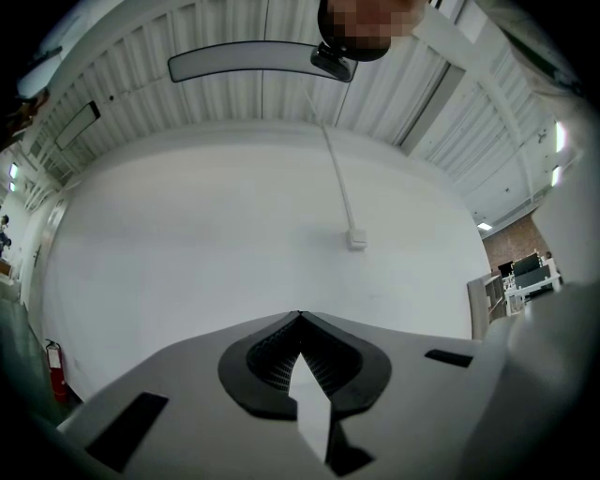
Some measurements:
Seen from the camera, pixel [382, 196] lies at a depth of 79cm.
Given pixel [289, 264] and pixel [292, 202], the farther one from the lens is pixel [292, 202].
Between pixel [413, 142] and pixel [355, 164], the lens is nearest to pixel [355, 164].
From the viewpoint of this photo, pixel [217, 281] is 47cm away.
